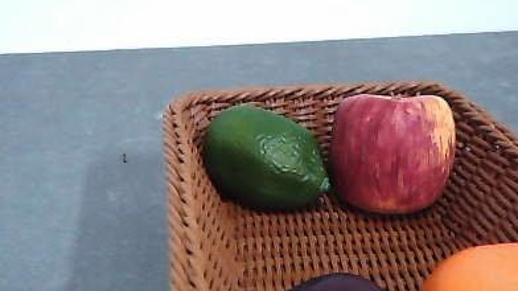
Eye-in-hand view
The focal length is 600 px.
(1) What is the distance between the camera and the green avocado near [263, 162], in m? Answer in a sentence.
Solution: From the lens, the green avocado near [263, 162] is about 0.346 m away.
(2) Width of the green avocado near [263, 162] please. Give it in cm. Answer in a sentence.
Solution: For the green avocado near [263, 162], the width is 7.1 cm.
